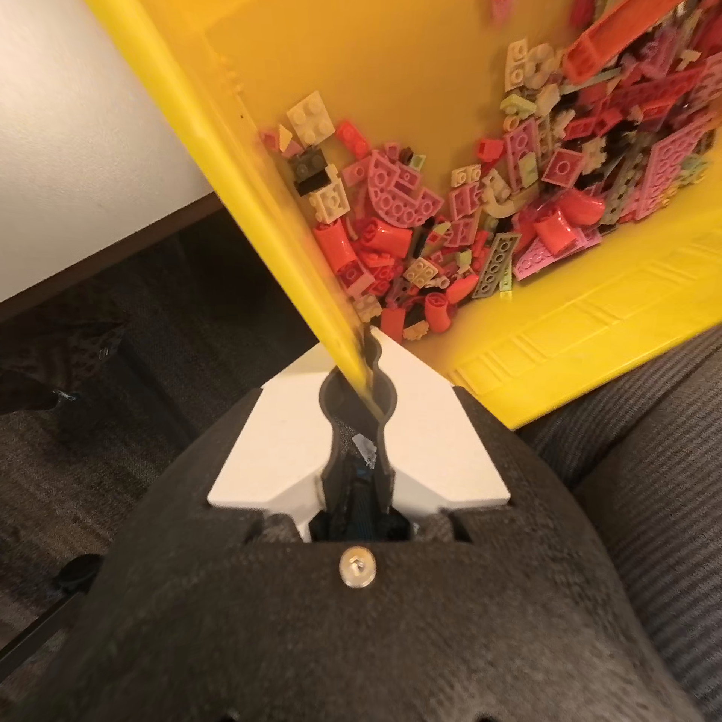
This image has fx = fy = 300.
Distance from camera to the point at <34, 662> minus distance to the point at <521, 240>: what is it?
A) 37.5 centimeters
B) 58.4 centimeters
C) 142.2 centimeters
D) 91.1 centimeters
D
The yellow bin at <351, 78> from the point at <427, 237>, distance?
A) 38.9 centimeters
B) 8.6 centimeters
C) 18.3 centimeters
B
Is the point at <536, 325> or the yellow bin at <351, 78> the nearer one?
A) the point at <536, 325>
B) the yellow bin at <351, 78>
B
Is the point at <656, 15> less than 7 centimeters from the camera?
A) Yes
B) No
B
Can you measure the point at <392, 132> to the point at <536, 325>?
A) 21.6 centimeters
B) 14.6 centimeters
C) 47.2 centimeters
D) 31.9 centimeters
B
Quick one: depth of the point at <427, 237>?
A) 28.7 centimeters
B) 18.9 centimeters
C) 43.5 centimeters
B
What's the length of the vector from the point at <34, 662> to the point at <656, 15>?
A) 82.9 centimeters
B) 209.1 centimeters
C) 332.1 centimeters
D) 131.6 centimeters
B
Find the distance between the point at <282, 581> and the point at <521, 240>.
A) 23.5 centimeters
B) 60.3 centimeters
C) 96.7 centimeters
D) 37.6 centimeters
A
